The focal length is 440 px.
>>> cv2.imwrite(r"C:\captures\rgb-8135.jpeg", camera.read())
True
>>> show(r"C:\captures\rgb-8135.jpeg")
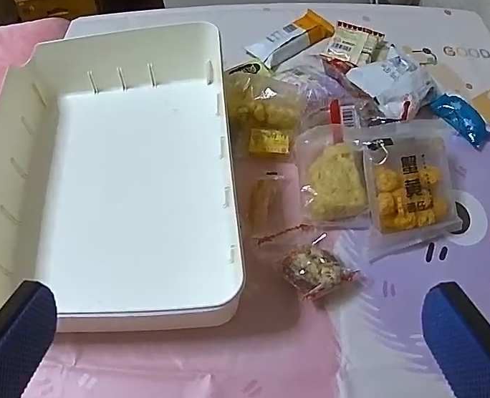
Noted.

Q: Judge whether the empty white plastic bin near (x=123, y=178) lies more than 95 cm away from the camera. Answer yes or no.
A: no
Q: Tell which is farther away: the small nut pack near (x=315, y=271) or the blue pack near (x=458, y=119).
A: the blue pack
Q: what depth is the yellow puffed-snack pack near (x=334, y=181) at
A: 41.7 cm
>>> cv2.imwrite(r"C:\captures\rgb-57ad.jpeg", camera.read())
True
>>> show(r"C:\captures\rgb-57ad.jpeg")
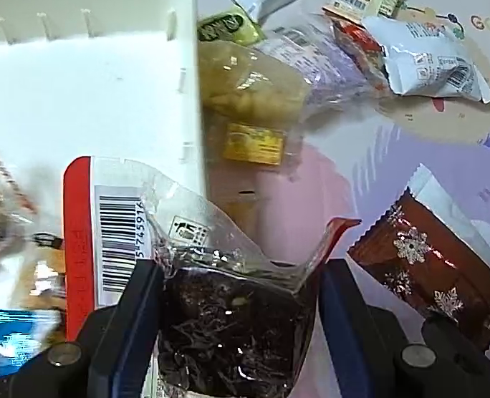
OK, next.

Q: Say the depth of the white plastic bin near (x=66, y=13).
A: 31.1 cm
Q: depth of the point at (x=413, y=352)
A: 7.9 cm
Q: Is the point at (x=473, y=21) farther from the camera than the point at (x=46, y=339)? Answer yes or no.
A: yes
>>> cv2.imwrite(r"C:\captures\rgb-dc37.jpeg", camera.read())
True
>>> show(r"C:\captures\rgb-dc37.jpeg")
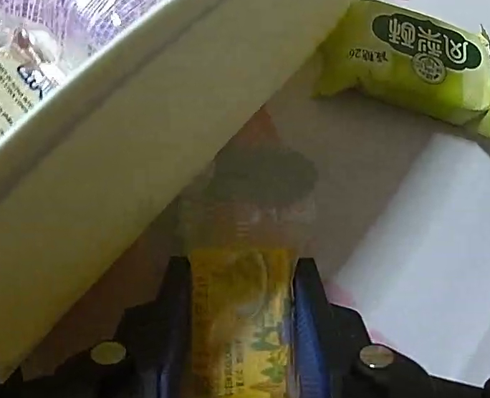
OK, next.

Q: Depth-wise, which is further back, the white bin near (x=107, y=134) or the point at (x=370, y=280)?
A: the point at (x=370, y=280)
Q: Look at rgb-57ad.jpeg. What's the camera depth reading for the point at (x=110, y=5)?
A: 31.1 cm
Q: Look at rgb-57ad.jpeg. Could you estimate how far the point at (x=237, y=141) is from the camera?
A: 31.9 cm
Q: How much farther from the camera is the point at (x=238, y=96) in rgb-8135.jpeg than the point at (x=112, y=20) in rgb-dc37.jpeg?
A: 34.5 cm
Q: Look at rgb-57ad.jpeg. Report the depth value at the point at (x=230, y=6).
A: 37.2 cm
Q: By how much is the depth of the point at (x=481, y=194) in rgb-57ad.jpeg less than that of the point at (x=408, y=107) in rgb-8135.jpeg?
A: 8.3 cm
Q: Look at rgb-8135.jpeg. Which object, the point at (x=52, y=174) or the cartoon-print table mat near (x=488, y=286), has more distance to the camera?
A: the point at (x=52, y=174)
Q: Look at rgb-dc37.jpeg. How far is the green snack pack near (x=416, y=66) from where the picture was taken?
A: 13.2 cm
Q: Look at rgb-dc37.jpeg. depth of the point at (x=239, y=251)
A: 11.6 cm
